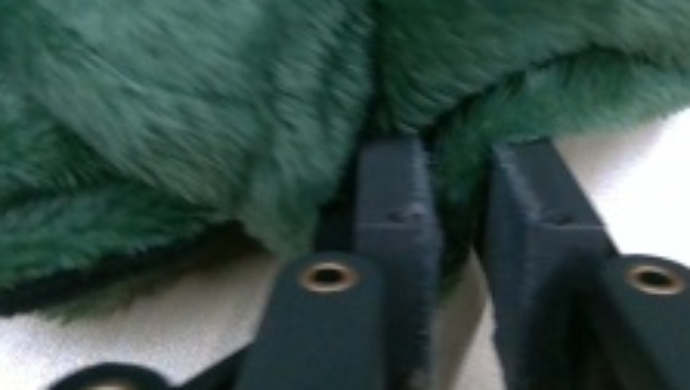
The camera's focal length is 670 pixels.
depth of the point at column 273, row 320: 6.5 cm
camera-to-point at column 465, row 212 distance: 9.4 cm
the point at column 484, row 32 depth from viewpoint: 8.1 cm
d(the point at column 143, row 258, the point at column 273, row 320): 3.3 cm
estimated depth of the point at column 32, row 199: 8.6 cm
